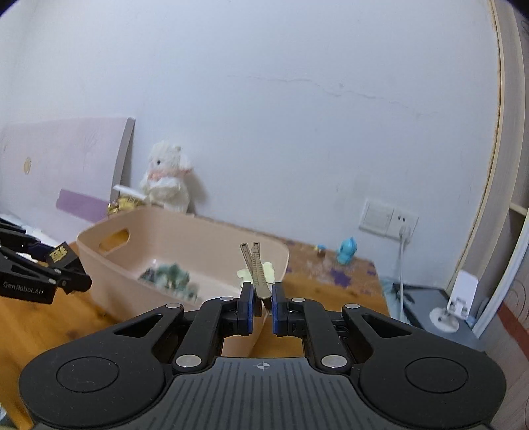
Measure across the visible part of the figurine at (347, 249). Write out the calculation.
Physical size ≈ 8.0 cm
Edges: (339, 263), (354, 238)
Apparent size = √((354 - 339)² + (263 - 238)²) = 29 px
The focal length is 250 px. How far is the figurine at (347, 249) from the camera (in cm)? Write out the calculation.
Distance from the camera = focal length × physical size / apparent size = 250 × 8.0 / 29 = 69.0 cm
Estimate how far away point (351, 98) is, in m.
0.577
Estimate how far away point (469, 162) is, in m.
0.540
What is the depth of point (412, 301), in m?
0.578
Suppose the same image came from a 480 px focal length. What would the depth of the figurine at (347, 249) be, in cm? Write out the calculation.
Distance from the camera = focal length × physical size / apparent size = 480 × 8.0 / 29 = 132.4 cm
